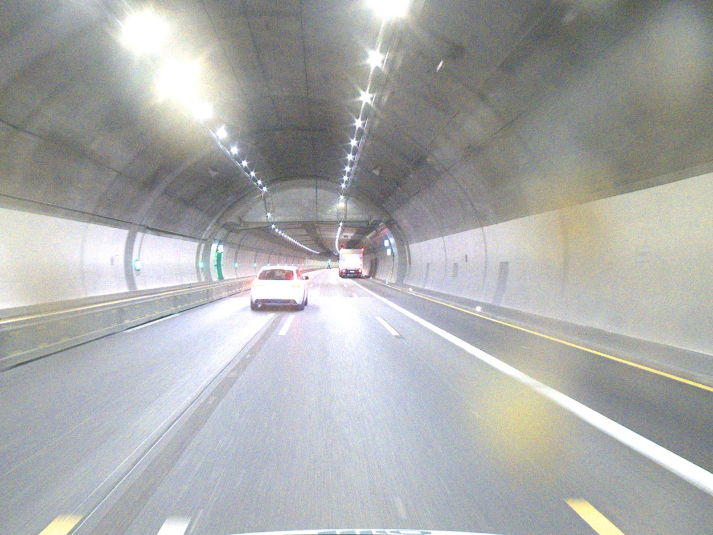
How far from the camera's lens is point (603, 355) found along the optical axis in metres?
12.7

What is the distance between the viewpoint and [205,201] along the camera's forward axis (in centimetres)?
4850

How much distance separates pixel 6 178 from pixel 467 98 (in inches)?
539

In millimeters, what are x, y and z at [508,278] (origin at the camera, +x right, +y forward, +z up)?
(5595, 26691, -402)

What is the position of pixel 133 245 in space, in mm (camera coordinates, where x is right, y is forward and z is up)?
(-11671, 37276, 1104)

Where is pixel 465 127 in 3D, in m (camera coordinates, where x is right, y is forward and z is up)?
(3.57, 23.83, 4.39)

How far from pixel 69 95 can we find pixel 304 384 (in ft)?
48.9

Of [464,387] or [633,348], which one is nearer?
[464,387]

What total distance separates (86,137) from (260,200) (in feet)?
127

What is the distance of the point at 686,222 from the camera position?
1379cm

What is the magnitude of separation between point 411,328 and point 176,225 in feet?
102

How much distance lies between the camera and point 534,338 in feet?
51.5

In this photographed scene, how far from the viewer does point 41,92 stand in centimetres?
1902

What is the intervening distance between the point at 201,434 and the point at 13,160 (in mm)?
17085

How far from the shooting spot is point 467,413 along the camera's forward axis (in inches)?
299

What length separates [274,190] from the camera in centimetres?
5986

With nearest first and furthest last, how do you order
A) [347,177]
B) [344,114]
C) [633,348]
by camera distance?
[633,348] < [344,114] < [347,177]

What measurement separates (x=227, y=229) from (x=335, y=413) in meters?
56.9

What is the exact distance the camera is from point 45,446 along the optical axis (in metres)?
5.95

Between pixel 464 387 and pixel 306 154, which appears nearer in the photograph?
pixel 464 387

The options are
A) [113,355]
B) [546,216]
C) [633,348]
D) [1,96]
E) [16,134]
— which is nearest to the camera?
[113,355]

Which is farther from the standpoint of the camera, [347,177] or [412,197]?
[347,177]

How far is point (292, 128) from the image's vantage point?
37757 mm
